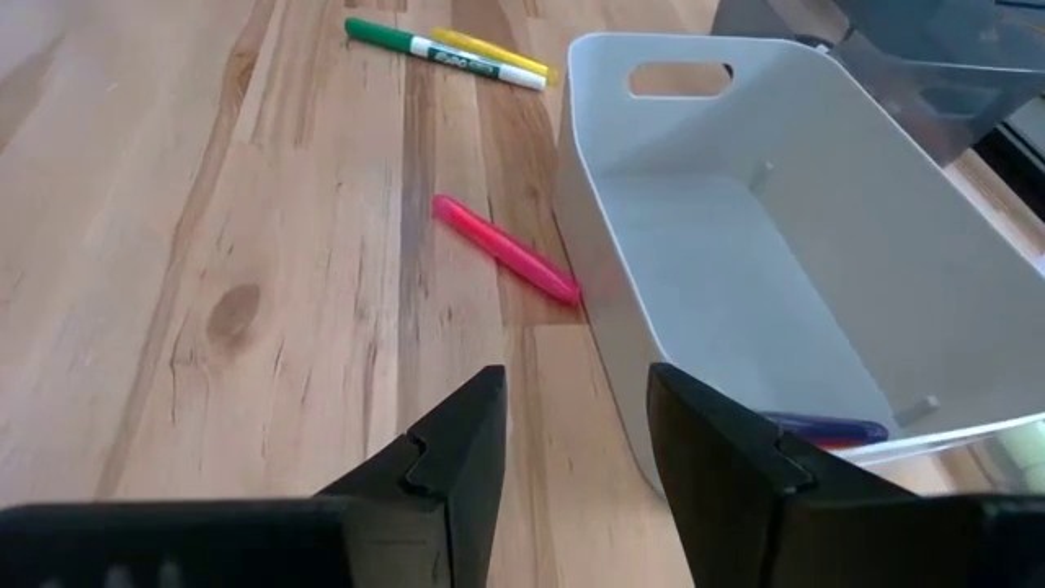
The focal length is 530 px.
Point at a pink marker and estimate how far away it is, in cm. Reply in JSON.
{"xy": [495, 242], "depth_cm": 24.9}
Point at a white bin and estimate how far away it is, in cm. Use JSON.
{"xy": [792, 267], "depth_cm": 27.8}
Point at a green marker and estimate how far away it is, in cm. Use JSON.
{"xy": [376, 33], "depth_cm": 34.3}
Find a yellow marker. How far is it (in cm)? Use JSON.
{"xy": [444, 35], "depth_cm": 35.1}
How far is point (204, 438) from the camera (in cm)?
18.3
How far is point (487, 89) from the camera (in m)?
0.34
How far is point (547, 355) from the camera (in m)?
0.23
